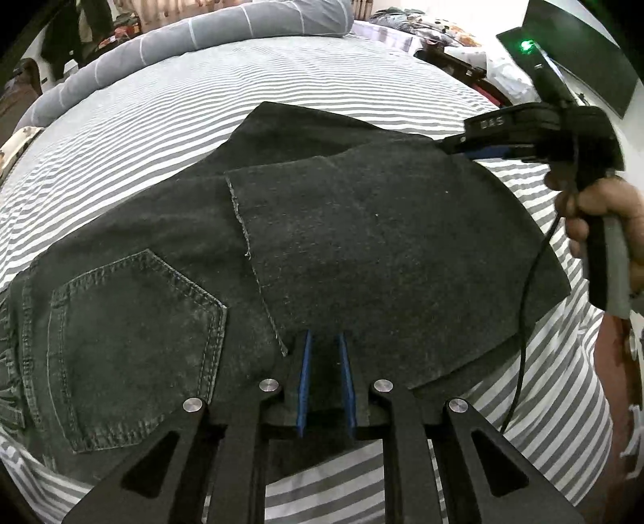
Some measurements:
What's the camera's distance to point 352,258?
0.132 meters
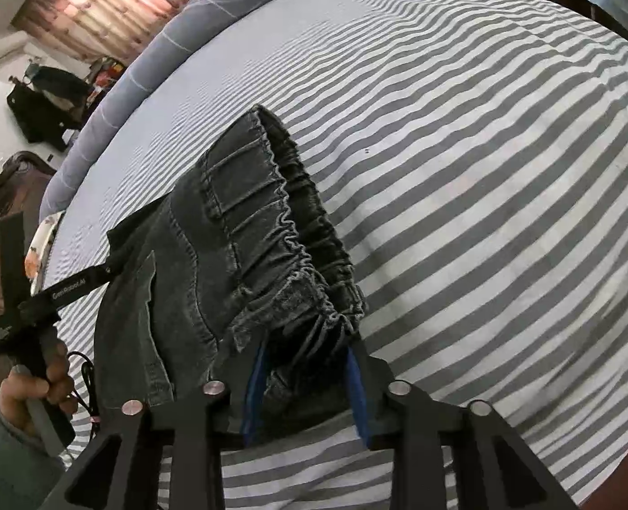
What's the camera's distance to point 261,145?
0.128 meters
